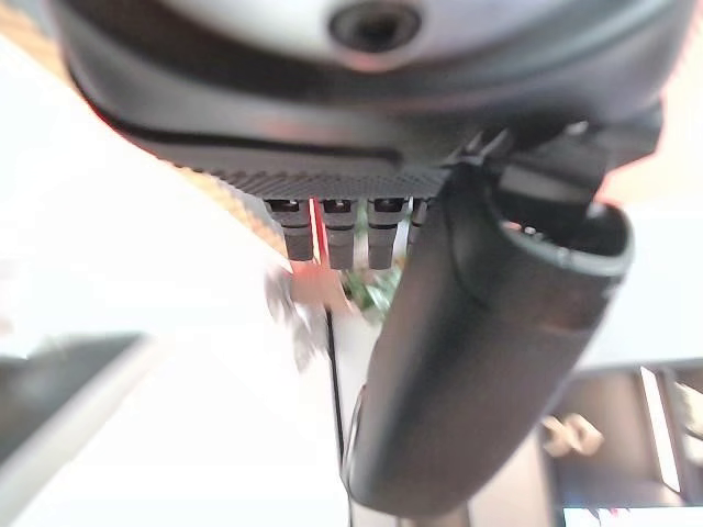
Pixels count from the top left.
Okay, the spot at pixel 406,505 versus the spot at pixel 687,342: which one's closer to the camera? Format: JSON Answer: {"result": "spot at pixel 406,505"}
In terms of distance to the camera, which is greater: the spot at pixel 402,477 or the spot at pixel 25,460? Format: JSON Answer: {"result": "spot at pixel 25,460"}
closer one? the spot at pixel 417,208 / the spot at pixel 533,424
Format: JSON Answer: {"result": "spot at pixel 533,424"}
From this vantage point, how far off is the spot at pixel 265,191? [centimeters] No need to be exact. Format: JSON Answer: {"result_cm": 8}
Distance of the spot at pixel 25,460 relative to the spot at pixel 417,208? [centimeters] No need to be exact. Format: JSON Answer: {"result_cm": 22}
